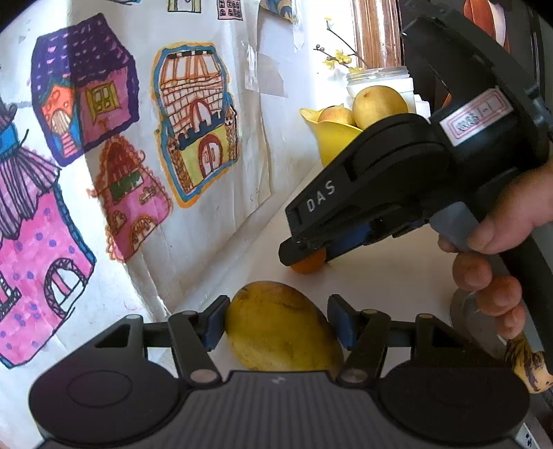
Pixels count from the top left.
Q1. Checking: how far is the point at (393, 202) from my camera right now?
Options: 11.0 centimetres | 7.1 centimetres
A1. 11.0 centimetres

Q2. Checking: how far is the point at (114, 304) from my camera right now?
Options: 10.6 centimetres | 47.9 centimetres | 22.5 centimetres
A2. 10.6 centimetres

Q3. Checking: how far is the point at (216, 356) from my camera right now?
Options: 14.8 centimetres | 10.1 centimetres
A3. 14.8 centimetres

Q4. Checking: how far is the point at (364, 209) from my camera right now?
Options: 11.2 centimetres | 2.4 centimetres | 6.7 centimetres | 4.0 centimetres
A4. 11.2 centimetres

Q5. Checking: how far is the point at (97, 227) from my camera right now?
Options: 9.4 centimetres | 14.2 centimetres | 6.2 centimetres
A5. 9.4 centimetres

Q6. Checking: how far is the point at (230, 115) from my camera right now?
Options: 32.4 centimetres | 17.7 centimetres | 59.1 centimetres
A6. 17.7 centimetres

